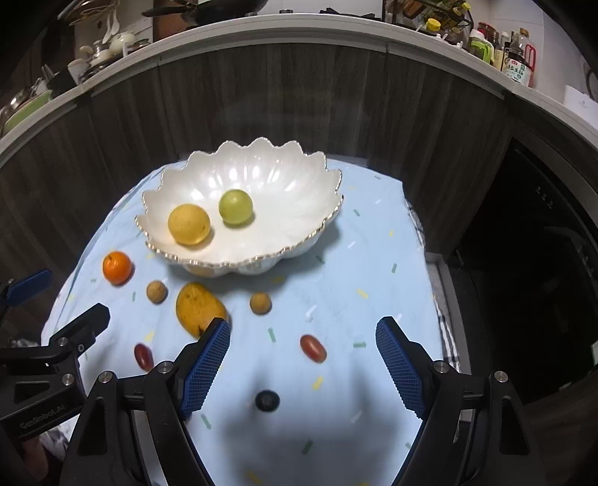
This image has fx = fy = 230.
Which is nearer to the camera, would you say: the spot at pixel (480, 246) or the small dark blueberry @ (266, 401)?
That would be the small dark blueberry @ (266, 401).
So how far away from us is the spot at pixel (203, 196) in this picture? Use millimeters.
Around 353 millimeters.
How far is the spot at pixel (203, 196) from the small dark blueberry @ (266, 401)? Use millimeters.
Looks like 322 millimeters.
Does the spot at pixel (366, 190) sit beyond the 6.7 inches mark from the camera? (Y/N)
Y
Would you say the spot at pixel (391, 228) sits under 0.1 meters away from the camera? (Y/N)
N
